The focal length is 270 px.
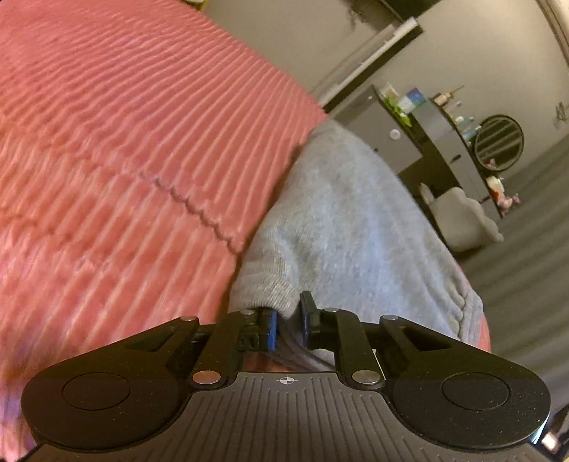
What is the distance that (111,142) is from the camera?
0.543 ft

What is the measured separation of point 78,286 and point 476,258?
200.2 centimetres

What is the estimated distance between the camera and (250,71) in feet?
1.195

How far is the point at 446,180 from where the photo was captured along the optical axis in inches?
56.33

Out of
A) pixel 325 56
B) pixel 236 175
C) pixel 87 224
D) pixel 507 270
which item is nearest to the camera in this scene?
pixel 87 224

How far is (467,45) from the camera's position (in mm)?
1109

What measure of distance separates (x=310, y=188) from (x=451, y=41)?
178.7 cm

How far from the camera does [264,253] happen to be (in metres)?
0.173

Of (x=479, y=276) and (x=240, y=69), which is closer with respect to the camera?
(x=240, y=69)

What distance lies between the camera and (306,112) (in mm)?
407

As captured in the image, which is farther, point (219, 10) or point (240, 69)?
point (219, 10)

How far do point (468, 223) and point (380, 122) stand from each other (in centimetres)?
73.2

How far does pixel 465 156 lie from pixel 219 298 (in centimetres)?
161.2

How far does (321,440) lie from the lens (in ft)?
0.141

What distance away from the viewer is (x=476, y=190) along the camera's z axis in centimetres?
137.9

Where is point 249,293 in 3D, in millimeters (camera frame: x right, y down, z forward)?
(-18, 32, 137)

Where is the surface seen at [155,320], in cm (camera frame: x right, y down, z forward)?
(-7.3, 5.0, 13.4)

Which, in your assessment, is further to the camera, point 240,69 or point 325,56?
point 325,56

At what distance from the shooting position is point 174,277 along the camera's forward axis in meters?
0.156

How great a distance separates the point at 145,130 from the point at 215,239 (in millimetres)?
110

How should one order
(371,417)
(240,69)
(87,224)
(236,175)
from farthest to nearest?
(240,69) > (236,175) > (87,224) > (371,417)

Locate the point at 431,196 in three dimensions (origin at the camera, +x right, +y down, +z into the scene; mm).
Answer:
(880, -211, 1448)

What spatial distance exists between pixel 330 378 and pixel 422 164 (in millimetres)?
1633
